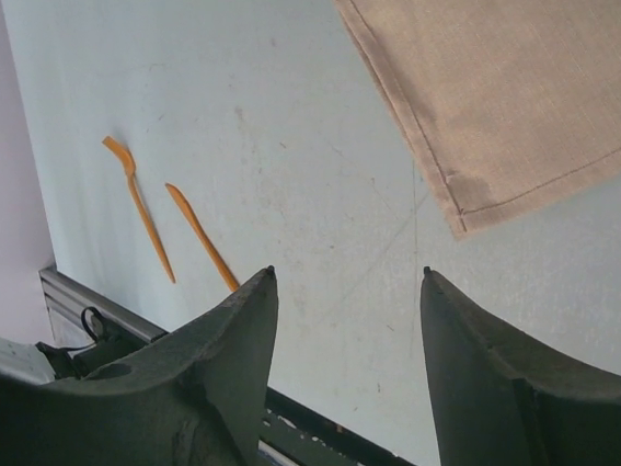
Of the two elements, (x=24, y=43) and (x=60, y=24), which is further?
(x=24, y=43)

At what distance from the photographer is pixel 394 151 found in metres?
0.30

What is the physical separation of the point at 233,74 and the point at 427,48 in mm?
186

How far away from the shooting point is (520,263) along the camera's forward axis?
0.26 metres

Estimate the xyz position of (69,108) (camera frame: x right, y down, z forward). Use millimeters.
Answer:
(-306, -160, 626)

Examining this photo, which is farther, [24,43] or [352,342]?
[24,43]

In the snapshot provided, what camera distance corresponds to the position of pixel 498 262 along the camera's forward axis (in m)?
0.27

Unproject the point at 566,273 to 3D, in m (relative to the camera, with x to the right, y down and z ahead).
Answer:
(0.141, 0.022, 0.248)

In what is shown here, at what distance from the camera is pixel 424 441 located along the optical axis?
358 mm

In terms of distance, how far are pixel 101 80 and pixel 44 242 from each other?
1.444ft

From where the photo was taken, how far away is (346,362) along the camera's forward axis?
39.4 centimetres

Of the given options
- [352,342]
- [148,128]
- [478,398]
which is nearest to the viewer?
[478,398]

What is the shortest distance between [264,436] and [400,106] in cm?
38.0

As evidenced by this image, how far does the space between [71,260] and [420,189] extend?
2.102 ft

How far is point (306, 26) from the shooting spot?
33.2cm

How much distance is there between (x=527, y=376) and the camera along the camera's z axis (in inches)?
2.60

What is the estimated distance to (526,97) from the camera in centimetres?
23.8

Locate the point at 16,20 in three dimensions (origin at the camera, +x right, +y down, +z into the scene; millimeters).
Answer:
(-397, -289, 668)

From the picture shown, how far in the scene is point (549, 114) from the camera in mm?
232

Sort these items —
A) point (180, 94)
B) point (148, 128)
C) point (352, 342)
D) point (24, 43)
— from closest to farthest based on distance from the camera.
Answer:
point (352, 342), point (180, 94), point (148, 128), point (24, 43)

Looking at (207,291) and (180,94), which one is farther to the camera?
(207,291)

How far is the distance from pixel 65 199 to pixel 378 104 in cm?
57.4

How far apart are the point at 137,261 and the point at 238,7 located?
1.157 feet
